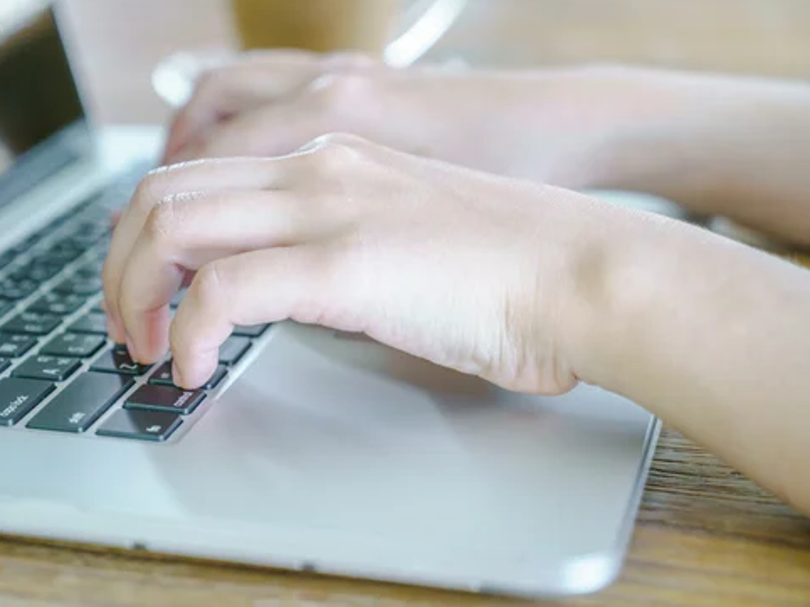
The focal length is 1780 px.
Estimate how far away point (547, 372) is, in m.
0.397
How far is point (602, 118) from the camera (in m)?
0.519
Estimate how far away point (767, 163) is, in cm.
51.9
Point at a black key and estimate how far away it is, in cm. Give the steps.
Location: (81, 402)
Edge pixels: (32, 427), (128, 377)
Size in the image = √((128 - 32)² + (427 - 377)²) = 108 px
Actual size ≈ 2.5 cm
Depth = focal length · actual size / size in the image = 1780 · 2.5 / 108 = 41.2 cm
